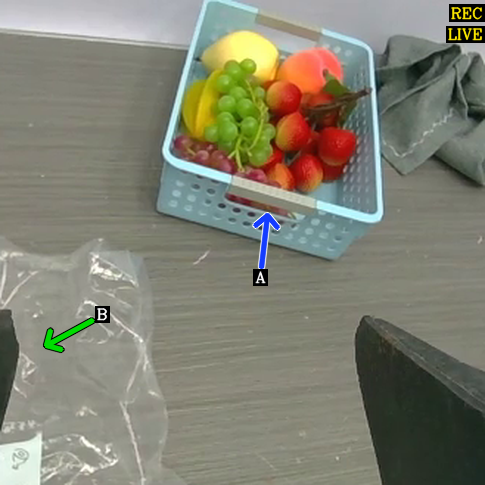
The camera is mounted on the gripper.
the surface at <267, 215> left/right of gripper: Right.
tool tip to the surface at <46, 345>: 32.9 centimeters.
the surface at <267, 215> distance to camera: 54.0 centimeters.
